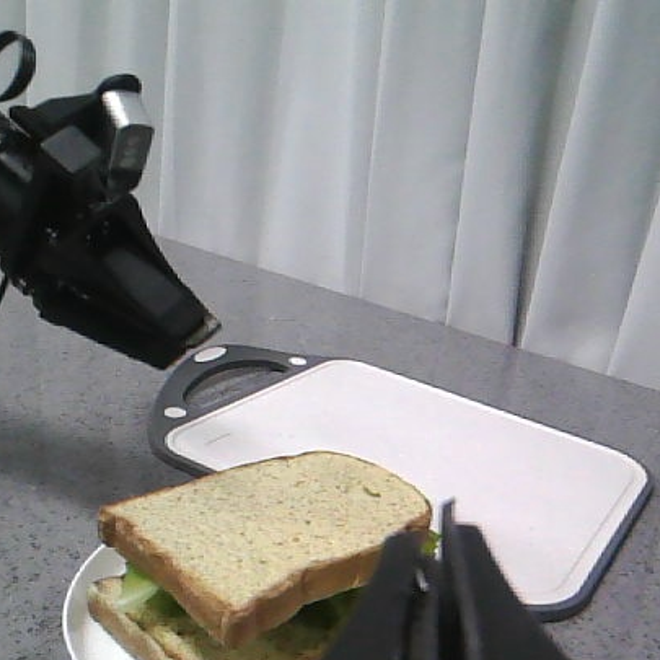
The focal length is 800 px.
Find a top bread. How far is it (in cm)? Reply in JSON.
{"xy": [264, 538], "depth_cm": 36.7}
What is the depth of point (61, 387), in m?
0.624
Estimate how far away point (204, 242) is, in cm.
103.3
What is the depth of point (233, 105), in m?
0.952
